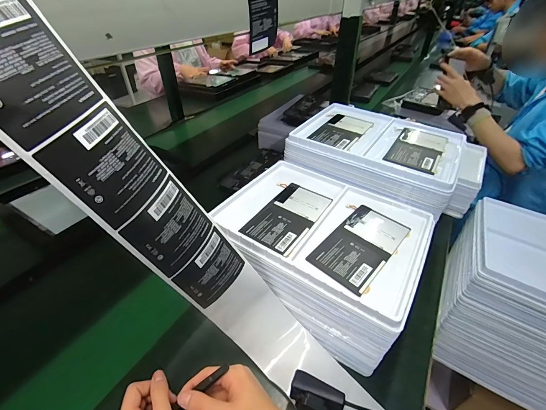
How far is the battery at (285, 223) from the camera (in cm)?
48.6
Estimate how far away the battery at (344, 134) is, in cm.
62.1
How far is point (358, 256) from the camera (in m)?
0.436
